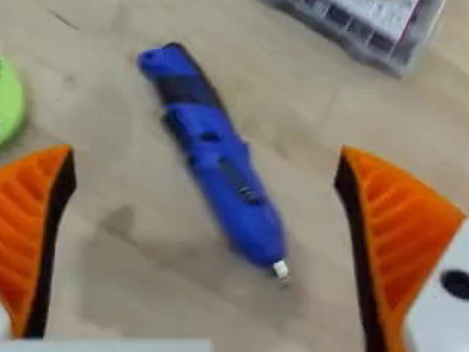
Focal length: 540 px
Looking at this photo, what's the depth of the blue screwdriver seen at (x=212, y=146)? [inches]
17.7
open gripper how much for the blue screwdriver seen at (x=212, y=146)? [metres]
0.052
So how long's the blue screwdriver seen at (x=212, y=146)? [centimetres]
23.1
